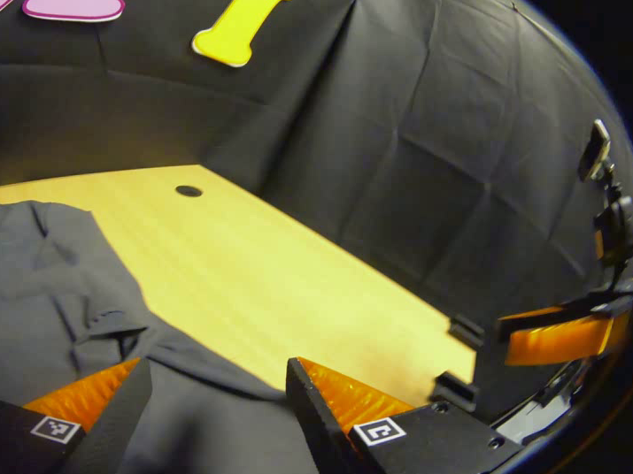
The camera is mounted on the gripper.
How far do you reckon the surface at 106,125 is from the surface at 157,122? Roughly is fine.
11 cm
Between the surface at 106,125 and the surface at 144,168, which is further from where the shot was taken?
the surface at 144,168
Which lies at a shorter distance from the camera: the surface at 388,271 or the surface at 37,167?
the surface at 37,167
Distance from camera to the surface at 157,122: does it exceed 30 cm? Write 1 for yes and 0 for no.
1
